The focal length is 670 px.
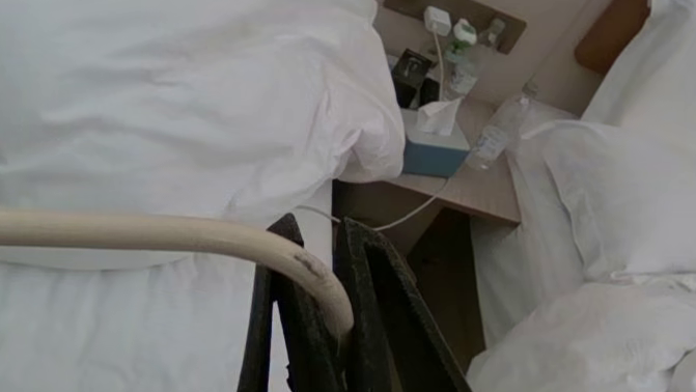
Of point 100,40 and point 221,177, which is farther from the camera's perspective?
point 221,177

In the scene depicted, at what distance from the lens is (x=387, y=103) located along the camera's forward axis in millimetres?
1169

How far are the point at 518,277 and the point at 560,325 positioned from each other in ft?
0.908

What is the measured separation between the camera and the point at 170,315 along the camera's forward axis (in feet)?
2.960

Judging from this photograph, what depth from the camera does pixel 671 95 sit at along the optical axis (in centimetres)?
160.7

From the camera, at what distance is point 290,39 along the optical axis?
100.2 cm

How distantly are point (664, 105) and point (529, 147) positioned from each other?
1.021 ft

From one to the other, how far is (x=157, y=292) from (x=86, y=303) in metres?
0.099

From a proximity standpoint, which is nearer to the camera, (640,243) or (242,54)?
(242,54)

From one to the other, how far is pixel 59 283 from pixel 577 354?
32.12 inches

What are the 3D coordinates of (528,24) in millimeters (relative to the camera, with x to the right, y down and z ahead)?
(422, -404, 1702)

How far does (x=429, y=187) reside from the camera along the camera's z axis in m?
1.496

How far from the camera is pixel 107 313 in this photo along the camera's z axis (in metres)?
0.867

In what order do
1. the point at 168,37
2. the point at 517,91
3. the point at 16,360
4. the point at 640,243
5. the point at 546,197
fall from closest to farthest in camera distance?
the point at 16,360, the point at 168,37, the point at 640,243, the point at 546,197, the point at 517,91

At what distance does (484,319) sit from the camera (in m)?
1.510

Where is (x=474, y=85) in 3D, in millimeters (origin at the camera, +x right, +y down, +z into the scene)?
(315, -278, 1795)

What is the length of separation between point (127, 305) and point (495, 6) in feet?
3.856

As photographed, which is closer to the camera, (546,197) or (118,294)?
(118,294)

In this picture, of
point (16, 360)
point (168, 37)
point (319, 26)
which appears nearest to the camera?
point (16, 360)

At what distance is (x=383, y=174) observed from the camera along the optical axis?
1243 millimetres

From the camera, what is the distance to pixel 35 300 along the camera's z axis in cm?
84.1

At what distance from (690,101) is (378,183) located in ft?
2.431

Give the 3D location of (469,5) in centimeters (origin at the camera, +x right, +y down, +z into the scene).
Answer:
(27.7, -44.3, 166.9)
